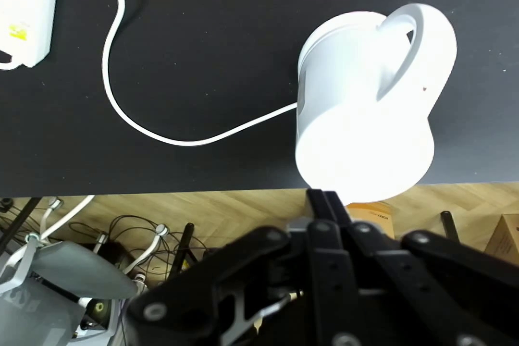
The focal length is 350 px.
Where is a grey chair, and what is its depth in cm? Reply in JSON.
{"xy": [47, 298], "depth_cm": 197.2}
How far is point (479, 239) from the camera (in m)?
1.920
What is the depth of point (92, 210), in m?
2.222
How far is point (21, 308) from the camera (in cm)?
187.0
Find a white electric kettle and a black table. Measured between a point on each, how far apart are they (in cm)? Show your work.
White electric kettle: at (366, 113), depth ≈ 29.1 cm
Black table: at (191, 86), depth ≈ 51.1 cm
Difference across the image ≈ 20.3 cm
Depth difference = 51.1 - 29.1 = 22.0 cm
Distance = √(difference across the image² + depth difference²) = √(20.3² + 22.0²) = 29.9 cm
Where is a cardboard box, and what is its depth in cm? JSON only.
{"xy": [512, 240], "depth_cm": 163.6}
